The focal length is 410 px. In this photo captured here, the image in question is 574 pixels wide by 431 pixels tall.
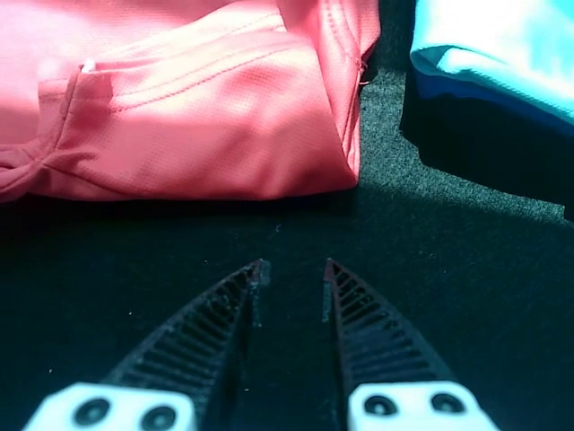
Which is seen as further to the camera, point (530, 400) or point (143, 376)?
point (530, 400)

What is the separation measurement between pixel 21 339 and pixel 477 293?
23.2 centimetres

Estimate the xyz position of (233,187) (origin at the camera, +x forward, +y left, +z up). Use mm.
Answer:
(188, 23, 11)

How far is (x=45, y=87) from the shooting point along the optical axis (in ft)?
0.598

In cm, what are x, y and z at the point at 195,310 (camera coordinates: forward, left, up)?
(10.6, 2.3, -2.6)

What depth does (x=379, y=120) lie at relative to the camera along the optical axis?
21.3 centimetres

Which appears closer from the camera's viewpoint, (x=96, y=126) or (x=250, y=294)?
(x=250, y=294)

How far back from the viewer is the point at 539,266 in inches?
8.54

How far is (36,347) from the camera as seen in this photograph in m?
0.202

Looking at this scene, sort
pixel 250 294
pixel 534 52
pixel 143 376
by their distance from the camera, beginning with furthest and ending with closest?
pixel 534 52
pixel 250 294
pixel 143 376

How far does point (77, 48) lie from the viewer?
0.199 m

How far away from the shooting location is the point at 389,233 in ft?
0.697

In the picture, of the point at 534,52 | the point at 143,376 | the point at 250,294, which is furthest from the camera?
the point at 534,52

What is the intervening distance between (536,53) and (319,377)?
0.593 ft

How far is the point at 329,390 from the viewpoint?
0.689ft

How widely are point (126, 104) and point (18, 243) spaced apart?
3.56 inches

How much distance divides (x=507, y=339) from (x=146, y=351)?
0.198 meters

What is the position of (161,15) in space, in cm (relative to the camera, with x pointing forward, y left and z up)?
(20.1, 5.9, 9.5)

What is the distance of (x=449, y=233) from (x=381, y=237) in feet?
0.118

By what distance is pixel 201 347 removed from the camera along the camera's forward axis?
94mm

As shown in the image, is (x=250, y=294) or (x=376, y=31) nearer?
(x=250, y=294)

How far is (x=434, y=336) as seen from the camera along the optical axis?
0.213 metres
